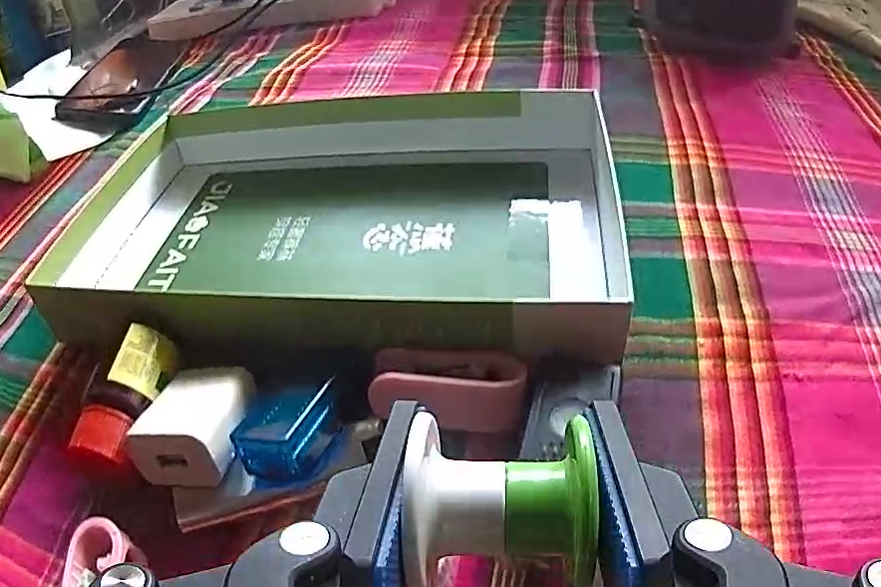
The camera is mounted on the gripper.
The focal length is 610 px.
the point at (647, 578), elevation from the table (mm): 87
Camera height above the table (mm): 165
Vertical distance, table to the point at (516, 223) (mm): 0
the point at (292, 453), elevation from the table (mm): 24
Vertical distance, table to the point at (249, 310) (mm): 30
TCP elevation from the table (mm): 52
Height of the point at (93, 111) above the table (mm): 20
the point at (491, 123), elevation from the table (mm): 19
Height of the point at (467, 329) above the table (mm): 24
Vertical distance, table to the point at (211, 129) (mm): 23
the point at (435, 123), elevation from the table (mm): 20
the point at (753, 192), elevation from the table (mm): 0
